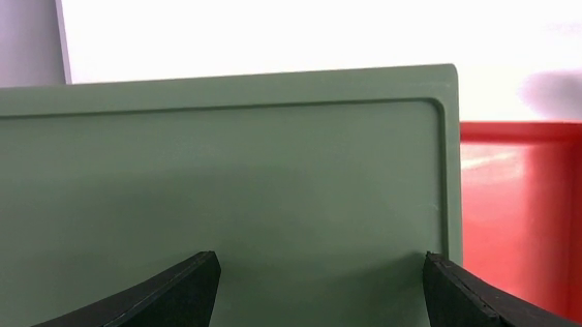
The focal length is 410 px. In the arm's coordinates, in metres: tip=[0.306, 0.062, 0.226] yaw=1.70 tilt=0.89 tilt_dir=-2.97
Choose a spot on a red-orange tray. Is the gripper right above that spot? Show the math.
Red-orange tray: at (538, 223)
Spot straight below the gripper: (317, 261)
Gap right in the picture ~ 0.148 m
Gap up in the picture ~ 0.011 m
Picture right, in the arm's axes = (cos(yaw), sin(yaw)) = (cos(1.70), sin(1.70)) = (-0.129, 0.992)
Picture up, in the arm's axes = (-sin(yaw), cos(yaw)) = (-0.992, -0.129)
Move = gap right * picture right + gap up * picture up = 0.148 * (-0.129, 0.992) + 0.011 * (-0.992, -0.129) = (-0.030, 0.145) m
Target = tip + move = (0.306, 0.062) + (-0.030, 0.145) = (0.276, 0.207) m
Length of the move = sqrt((-0.030)**2 + 0.145**2) = 0.148 m
Lined up (within 0.02 m)? 0.148 >= 0.02, so no
